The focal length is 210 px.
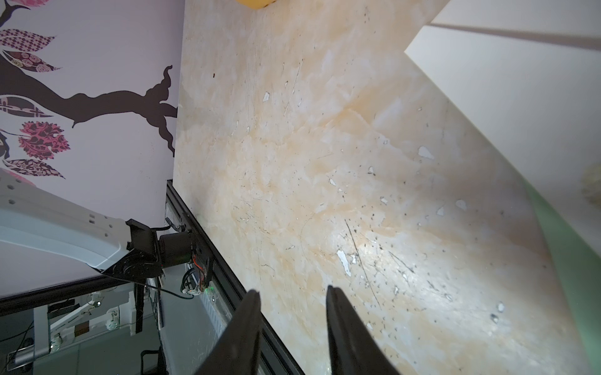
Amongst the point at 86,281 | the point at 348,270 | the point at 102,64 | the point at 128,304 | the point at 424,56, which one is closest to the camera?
the point at 424,56

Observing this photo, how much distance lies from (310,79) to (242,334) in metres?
0.211

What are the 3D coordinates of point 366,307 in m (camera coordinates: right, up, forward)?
(0.060, -0.097, 0.172)

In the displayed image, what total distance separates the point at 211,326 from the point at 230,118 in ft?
1.205

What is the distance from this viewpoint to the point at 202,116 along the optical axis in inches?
17.78

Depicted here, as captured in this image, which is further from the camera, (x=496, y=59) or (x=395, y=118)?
(x=395, y=118)

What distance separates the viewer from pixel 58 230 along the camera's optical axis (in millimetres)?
280

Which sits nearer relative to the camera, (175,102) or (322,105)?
(322,105)

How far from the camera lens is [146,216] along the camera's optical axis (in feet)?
2.268

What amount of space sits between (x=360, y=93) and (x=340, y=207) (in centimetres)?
9.3

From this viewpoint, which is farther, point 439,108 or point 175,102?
point 175,102

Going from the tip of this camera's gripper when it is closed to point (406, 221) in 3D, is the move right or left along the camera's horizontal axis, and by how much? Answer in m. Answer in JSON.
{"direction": "right", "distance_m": 0.080}

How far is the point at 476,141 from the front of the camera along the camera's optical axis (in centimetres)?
12.1

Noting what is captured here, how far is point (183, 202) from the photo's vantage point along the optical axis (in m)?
0.564

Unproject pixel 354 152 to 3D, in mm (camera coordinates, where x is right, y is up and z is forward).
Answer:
(52, 22, 180)

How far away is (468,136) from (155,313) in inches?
44.55

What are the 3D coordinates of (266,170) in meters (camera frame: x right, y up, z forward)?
(-0.035, 0.012, 0.275)

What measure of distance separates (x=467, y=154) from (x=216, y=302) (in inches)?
16.46

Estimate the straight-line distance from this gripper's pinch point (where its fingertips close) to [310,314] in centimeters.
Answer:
14.8

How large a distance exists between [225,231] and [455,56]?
0.358 meters

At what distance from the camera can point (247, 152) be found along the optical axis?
313 mm

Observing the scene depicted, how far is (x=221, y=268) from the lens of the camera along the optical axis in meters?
0.387

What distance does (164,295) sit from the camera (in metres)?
0.728

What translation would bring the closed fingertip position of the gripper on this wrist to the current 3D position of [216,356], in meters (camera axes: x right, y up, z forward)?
(-0.022, 0.004, -0.036)

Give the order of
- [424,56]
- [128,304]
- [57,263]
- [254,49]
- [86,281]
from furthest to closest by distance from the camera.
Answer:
[128,304], [86,281], [57,263], [254,49], [424,56]

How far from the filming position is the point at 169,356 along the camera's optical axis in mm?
663

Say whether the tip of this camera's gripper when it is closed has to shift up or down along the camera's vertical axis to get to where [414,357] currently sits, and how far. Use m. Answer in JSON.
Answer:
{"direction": "down", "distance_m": 0.064}
